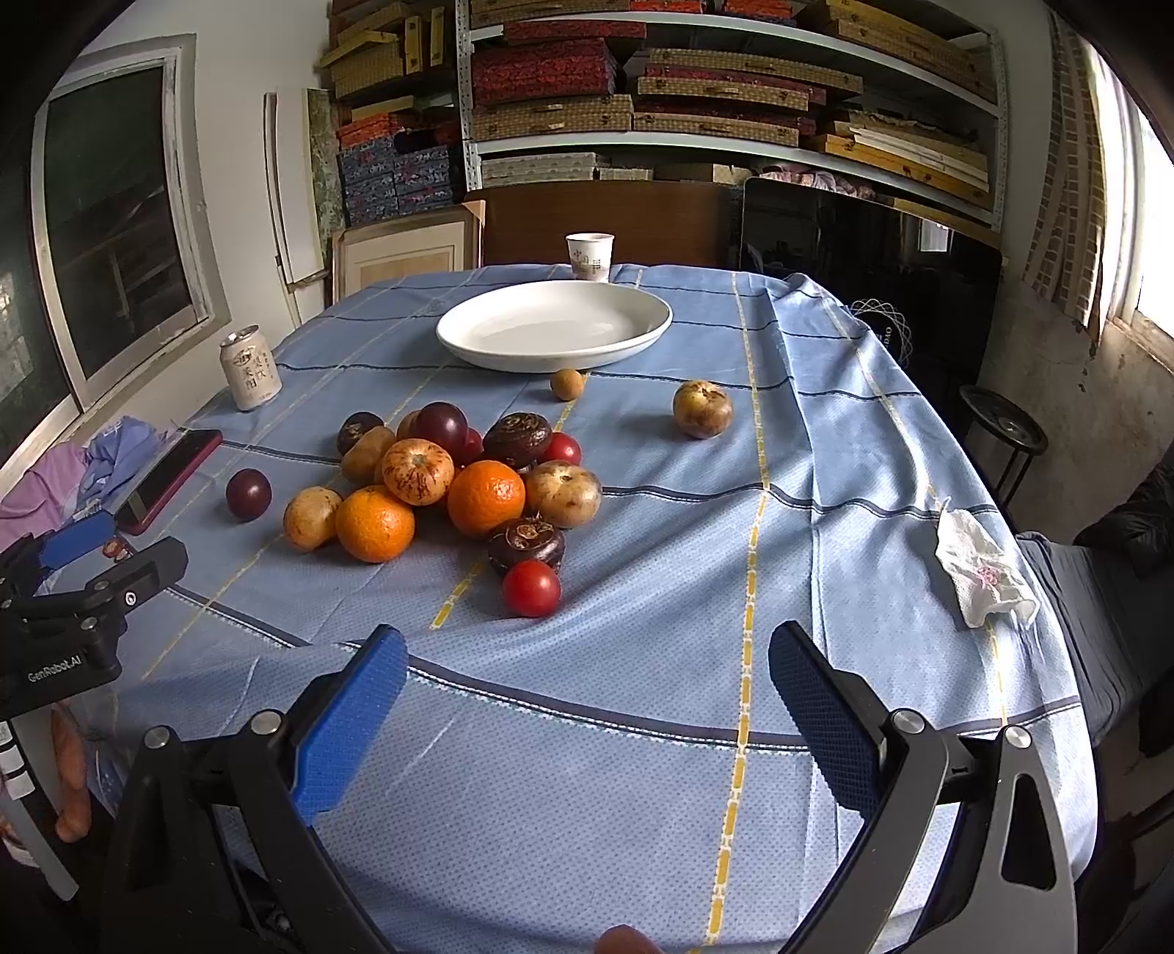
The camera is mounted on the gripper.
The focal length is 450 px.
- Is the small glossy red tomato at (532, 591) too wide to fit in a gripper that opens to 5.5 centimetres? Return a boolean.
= false
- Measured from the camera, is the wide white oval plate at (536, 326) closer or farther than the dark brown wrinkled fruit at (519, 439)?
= farther
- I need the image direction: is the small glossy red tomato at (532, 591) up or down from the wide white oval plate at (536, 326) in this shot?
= down
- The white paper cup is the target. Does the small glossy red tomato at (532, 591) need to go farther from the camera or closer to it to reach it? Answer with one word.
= farther
